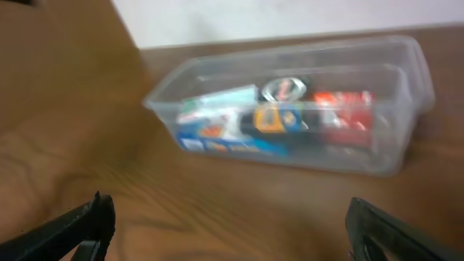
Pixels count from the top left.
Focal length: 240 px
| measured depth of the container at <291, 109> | 23 cm. |
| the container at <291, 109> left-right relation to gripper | Right. |
